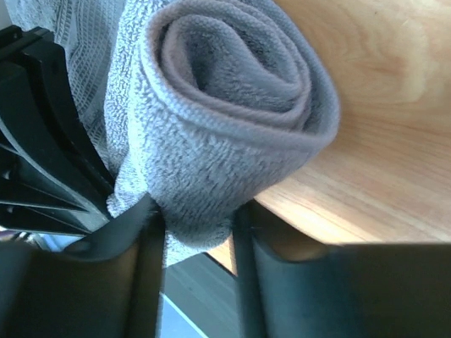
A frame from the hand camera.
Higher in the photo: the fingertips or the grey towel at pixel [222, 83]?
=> the grey towel at pixel [222, 83]
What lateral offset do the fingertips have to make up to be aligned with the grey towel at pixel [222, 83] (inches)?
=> right by 0.3
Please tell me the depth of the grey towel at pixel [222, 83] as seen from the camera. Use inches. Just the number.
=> 4.1
